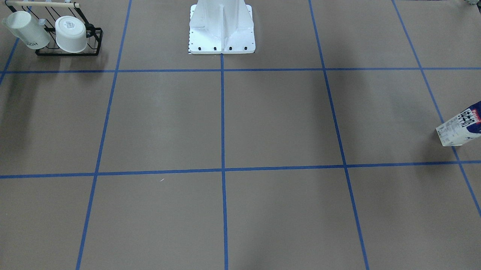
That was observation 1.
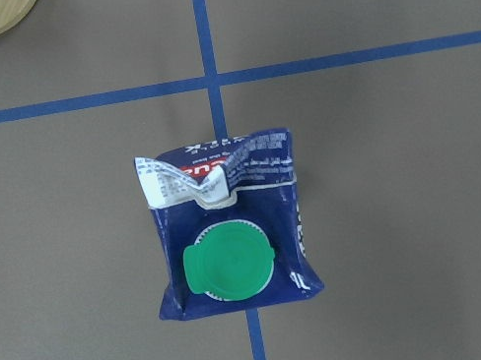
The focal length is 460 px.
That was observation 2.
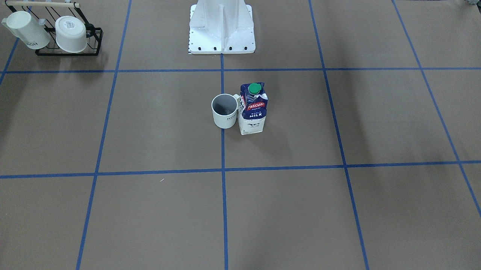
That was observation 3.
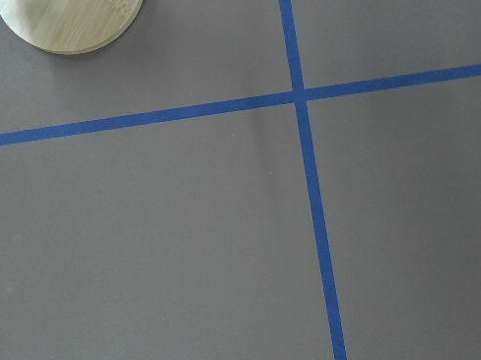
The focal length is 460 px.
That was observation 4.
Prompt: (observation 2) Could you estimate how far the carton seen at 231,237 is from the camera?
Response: around 18.1cm

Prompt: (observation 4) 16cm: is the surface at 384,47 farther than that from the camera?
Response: yes

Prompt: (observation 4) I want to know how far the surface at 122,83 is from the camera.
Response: around 38.7cm

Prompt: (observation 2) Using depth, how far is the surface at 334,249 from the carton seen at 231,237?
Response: around 21.5cm

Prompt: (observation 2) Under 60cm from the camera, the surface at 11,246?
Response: yes

